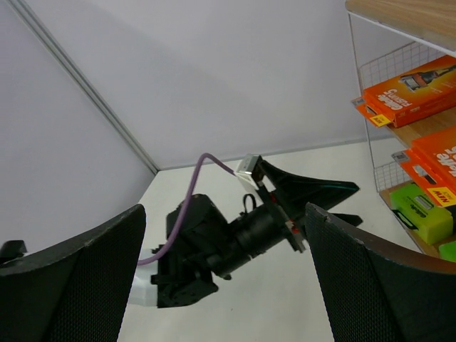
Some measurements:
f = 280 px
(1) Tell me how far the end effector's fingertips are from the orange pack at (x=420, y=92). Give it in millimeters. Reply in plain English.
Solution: The orange pack at (x=420, y=92) lies roughly 403 mm from the fingertips.
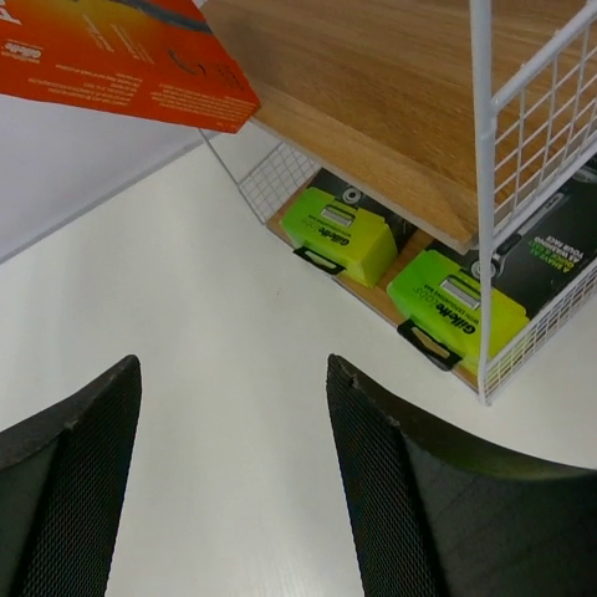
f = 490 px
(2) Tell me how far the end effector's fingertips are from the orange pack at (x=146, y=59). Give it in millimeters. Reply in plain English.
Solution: The orange pack at (x=146, y=59) lies roughly 148 mm from the fingertips.
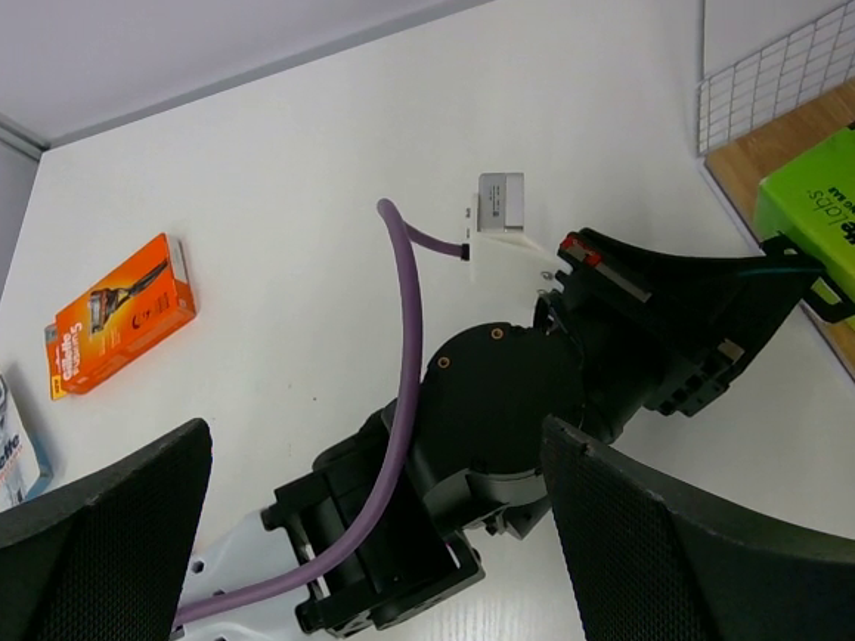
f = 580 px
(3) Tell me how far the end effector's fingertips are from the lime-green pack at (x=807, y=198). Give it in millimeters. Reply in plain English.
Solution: The lime-green pack at (x=807, y=198) lies roughly 270 mm from the fingertips.
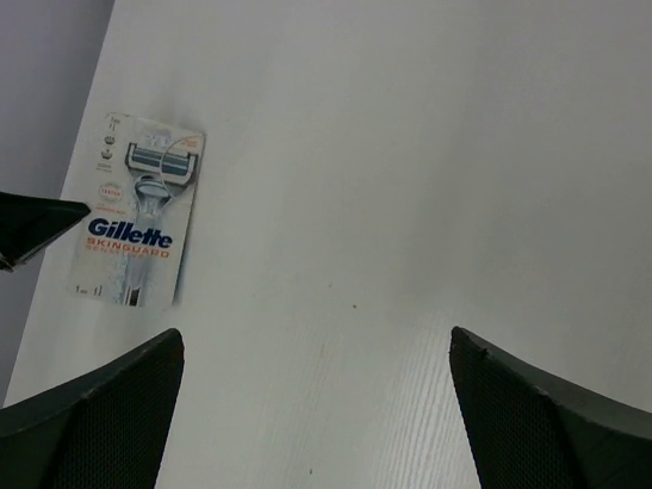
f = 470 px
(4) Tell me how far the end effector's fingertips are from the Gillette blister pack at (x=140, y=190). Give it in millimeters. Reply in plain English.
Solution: The Gillette blister pack at (x=140, y=190) lies roughly 410 mm from the fingertips.
